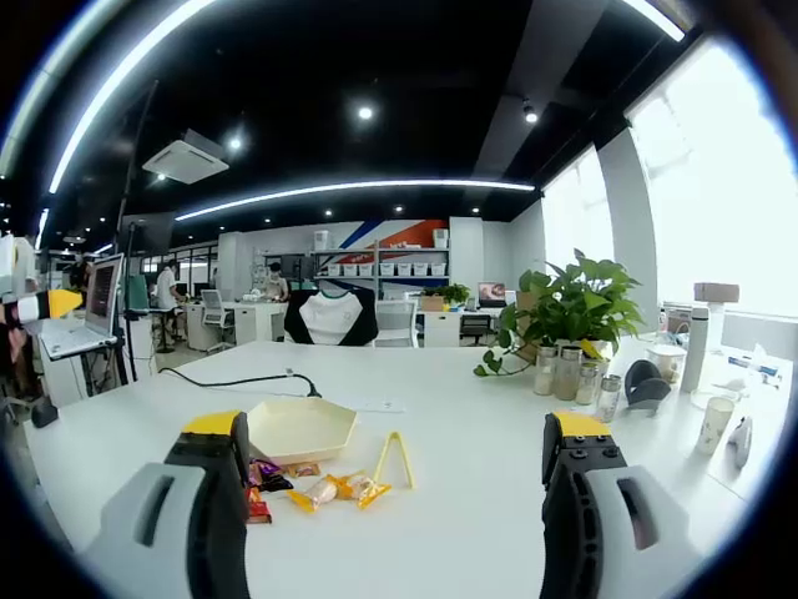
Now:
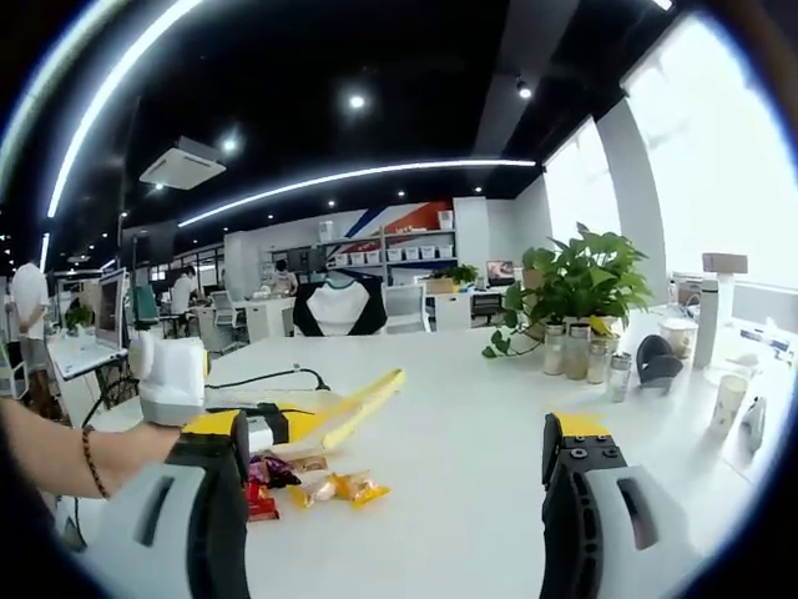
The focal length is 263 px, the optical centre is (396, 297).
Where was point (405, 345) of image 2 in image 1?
[398, 358]
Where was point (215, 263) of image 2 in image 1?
[207, 261]
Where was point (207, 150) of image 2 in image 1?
[212, 146]
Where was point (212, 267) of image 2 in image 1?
[204, 265]
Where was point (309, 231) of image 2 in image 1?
[304, 238]
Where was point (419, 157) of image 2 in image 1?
[420, 174]
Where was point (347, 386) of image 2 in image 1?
[340, 394]
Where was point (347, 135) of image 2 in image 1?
[351, 146]
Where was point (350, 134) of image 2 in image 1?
[355, 145]
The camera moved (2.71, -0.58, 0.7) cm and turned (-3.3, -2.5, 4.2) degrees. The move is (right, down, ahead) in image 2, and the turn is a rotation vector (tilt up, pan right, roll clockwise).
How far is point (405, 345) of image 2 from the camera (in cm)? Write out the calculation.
Match in image 1: (398, 358)
Lens distortion: small
Corrected for the turn = (398, 358) rotated by (3.3, 2.5, -4.2) degrees = (413, 342)
Shift in x = 413 − 405 = 8 px, too small to triangulate
Depth ≈ 101.7 cm
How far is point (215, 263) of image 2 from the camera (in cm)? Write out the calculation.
Match in image 1: (207, 261)
Lens distortion: too large to triangulate
Depth ≈ 491.8 cm
